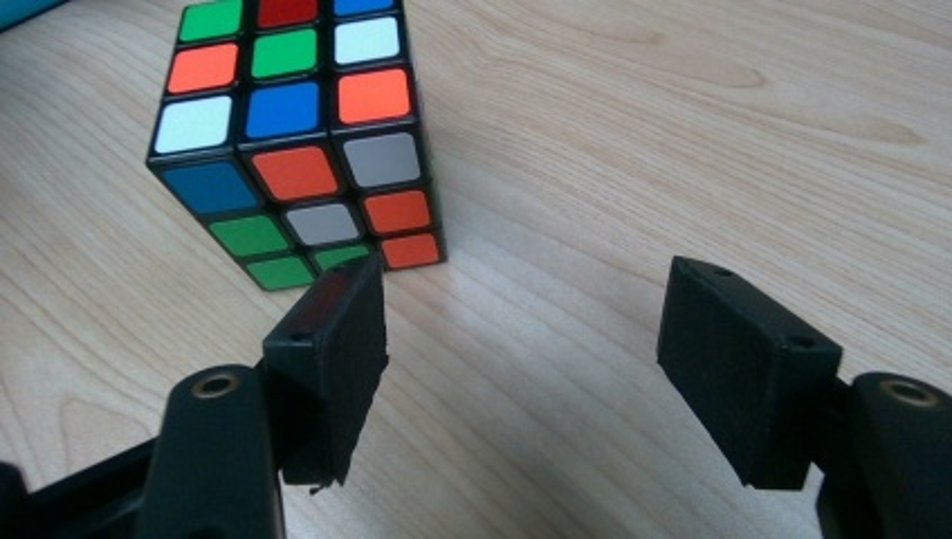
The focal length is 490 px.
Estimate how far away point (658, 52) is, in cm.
18.6
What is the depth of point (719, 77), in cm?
17.7
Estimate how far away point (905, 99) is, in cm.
16.6
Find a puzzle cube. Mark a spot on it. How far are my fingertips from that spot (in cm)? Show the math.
Where the fingertips would meet: at (513, 306), depth: about 11.2 cm
Puzzle cube: at (288, 158), depth: about 9.9 cm
Ahead = object depth - fingertip depth = 9.9 - 11.2 = -1.3 cm
Right of the fingertips: about -4.7 cm
Down from the fingertips: about -3.1 cm
Straight-line distance = sqrt(ahead^2 + right^2 + down^2) = sqrt((-1.3)^2 + (-4.7)^2 + (-3.1)^2) = 5.8 cm
